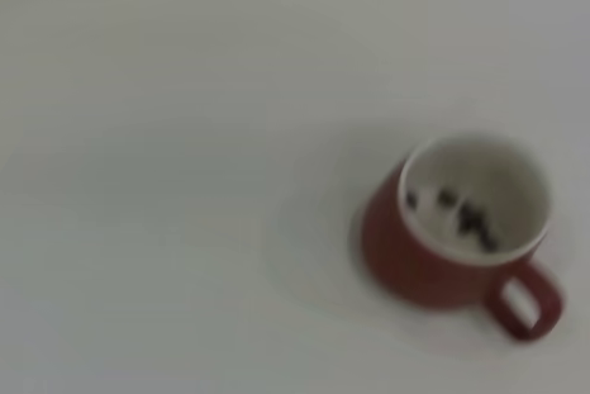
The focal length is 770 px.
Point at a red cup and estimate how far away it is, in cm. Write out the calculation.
Location: (456, 222)
Endpoints: (447, 308), (505, 140)
Size in the image = sqrt((505 - 447)^2 + (308 - 140)^2) = 178 px
Real size: about 10.1 cm
Depth = focal length * real size / size in the image = 770 * 10.1 / 178 = 43.7 cm
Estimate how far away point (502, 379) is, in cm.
47.8
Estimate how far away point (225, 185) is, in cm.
51.8
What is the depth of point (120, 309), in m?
0.490
